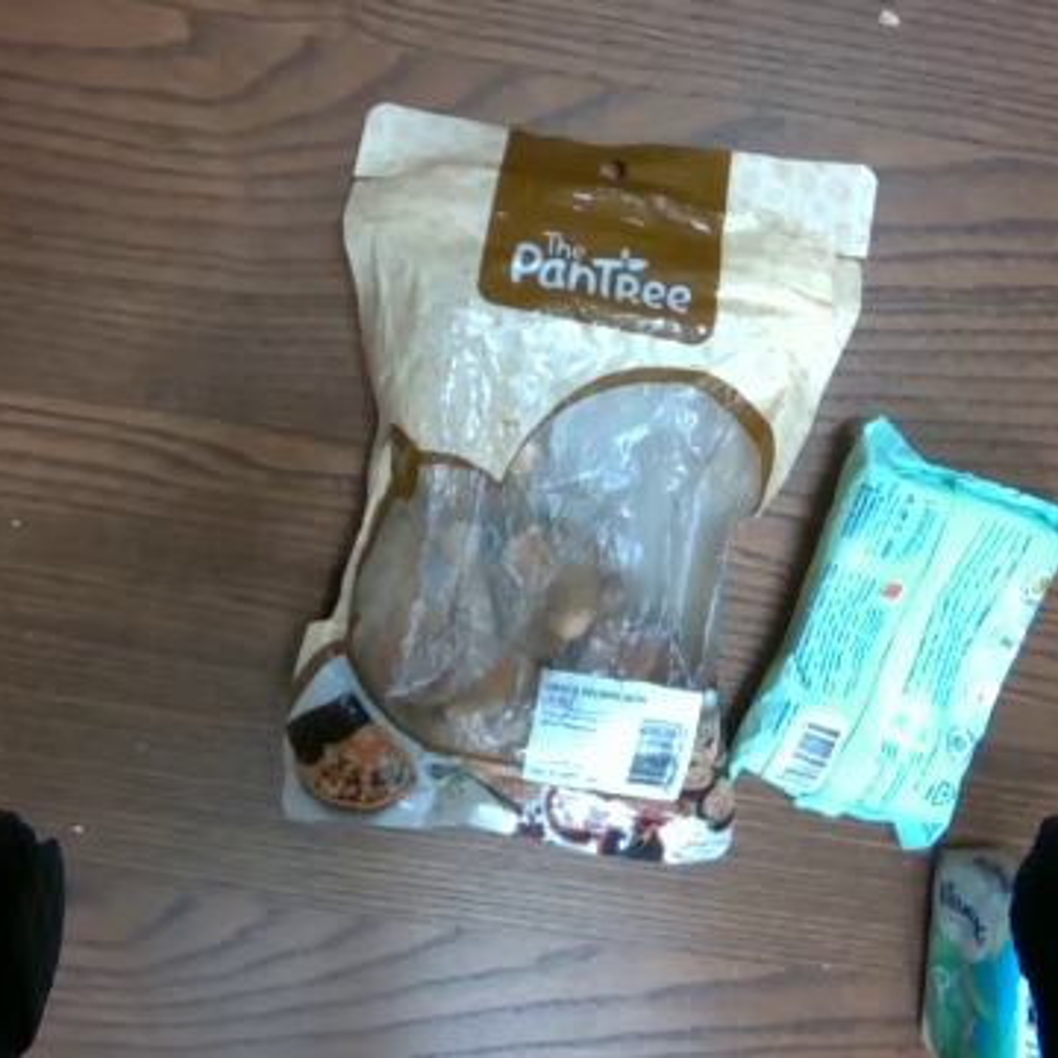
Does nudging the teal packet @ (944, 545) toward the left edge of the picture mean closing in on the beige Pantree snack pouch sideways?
yes

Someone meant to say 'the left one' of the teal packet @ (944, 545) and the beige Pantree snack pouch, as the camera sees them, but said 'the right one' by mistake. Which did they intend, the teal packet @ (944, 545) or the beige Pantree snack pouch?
the beige Pantree snack pouch

